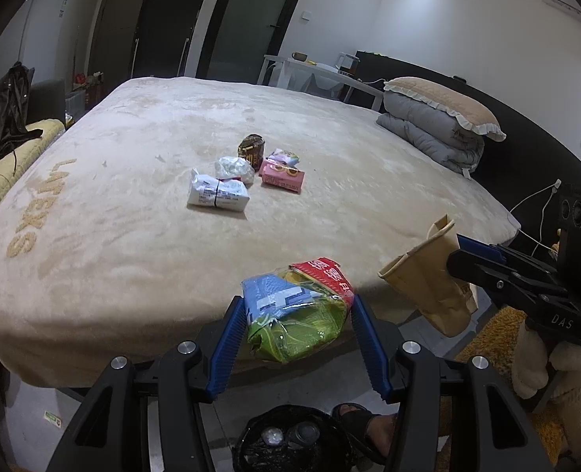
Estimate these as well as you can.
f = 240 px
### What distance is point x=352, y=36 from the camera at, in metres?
I'd estimate 1.836m.

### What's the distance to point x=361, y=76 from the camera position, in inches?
Maybe 77.0in.

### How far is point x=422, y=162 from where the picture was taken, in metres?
It's 0.881m away.

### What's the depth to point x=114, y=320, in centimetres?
Point x=114, y=320 sits about 15.1cm away.

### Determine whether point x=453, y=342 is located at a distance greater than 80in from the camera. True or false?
False.

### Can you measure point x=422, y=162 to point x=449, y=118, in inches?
Around 15.1in.

